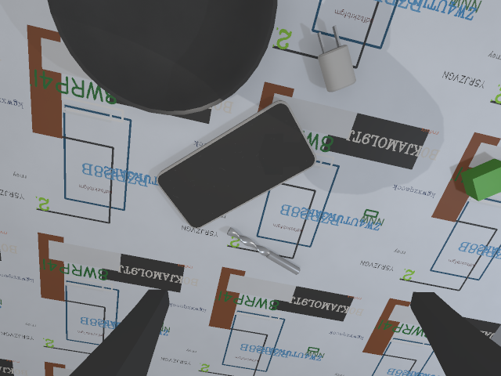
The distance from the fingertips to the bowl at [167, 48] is 23 centimeters.
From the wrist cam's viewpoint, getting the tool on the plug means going up.
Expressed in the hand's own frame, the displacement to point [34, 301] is 28 centimeters to the left, 18 centimeters down and 19 centimeters forward.
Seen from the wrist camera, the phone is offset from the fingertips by 3 centimeters to the left.
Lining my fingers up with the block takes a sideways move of 20 centimeters to the right.
